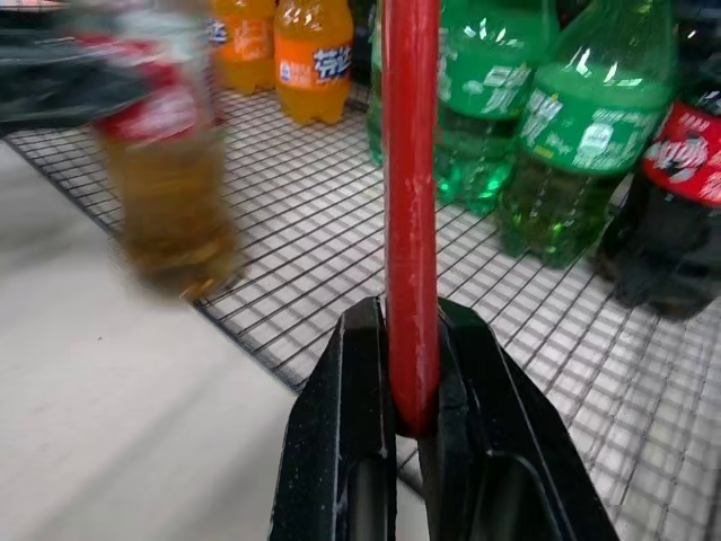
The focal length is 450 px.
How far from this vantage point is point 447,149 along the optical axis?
0.928 feet

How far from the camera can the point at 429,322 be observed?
0.211 ft

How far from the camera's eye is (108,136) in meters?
0.15

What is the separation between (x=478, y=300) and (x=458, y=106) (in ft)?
0.37

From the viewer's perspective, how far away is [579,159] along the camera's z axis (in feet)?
0.71

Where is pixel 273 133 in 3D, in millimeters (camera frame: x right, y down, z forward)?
(-69, -110, 354)

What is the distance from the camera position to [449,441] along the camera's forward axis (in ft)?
0.20

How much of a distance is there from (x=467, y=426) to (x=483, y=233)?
233 millimetres

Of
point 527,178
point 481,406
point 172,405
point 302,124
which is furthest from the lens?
point 302,124

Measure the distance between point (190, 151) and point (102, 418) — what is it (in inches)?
4.09

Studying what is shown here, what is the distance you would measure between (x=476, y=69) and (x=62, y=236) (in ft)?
0.79

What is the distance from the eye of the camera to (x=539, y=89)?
0.22m

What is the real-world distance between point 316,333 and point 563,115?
154 millimetres

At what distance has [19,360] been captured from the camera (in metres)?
0.17

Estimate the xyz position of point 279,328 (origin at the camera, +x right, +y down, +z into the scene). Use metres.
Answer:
(-0.037, 0.026, 0.201)

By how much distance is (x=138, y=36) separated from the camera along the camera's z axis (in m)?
0.14

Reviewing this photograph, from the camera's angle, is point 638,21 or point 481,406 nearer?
point 481,406

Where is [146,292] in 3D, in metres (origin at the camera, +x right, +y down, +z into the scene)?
(-0.101, 0.010, 0.208)

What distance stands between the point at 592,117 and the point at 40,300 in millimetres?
266

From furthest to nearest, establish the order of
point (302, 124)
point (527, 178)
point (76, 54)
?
point (302, 124) → point (527, 178) → point (76, 54)

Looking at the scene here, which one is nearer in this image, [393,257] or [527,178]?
[393,257]

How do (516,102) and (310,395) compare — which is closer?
(310,395)

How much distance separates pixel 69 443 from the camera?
0.494 feet
